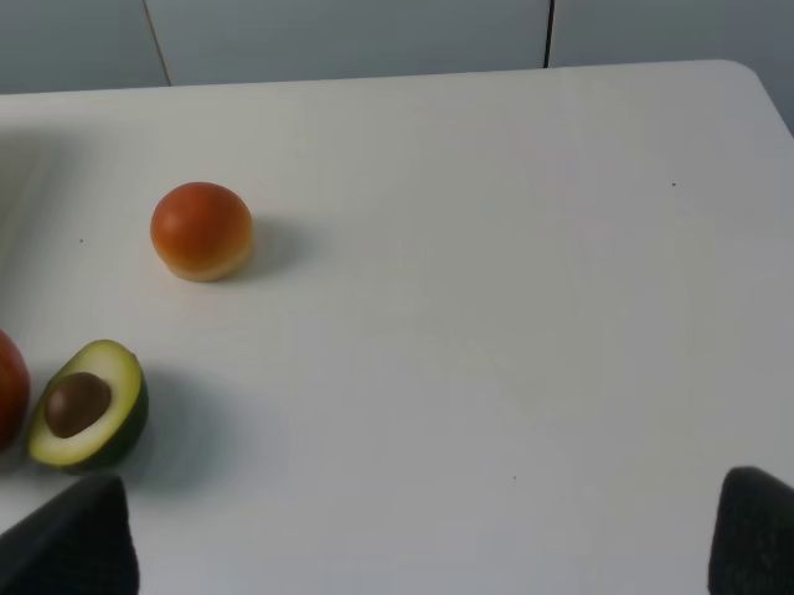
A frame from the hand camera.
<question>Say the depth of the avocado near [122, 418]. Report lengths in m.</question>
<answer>0.385 m</answer>
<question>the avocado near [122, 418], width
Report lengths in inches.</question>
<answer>2.2 in</answer>
